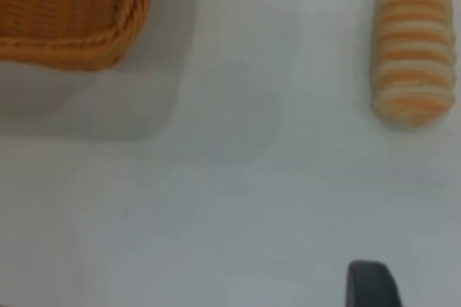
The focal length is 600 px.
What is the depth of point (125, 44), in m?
0.395
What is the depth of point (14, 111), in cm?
47.5
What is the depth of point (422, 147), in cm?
46.8
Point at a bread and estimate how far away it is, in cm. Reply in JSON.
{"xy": [414, 38], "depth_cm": 46.0}
